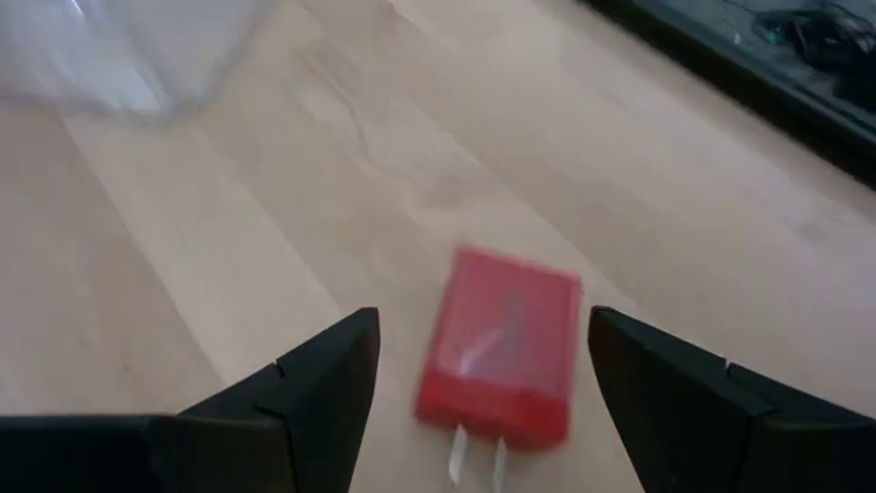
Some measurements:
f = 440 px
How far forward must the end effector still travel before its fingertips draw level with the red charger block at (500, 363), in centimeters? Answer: 1.8 centimeters.
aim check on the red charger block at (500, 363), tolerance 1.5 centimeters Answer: No.
